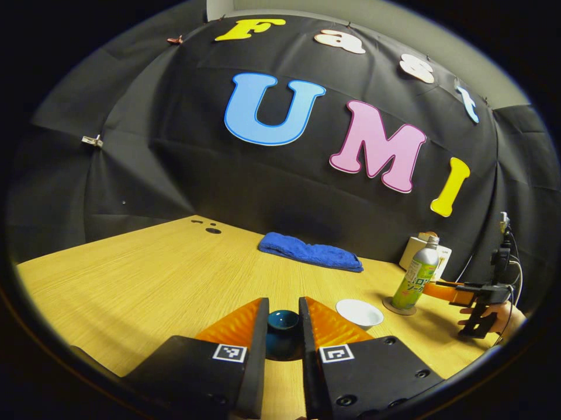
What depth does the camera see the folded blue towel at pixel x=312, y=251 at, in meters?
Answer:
~0.636 meters
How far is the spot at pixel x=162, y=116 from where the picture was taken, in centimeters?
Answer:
~52.4 centimeters
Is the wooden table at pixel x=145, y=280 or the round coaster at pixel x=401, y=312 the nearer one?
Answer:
the wooden table
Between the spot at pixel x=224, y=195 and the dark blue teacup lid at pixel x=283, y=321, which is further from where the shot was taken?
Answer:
the spot at pixel x=224, y=195
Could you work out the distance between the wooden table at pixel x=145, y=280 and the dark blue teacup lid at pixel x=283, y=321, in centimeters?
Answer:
~23.8 centimeters
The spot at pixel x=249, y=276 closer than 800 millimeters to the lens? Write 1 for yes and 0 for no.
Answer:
1
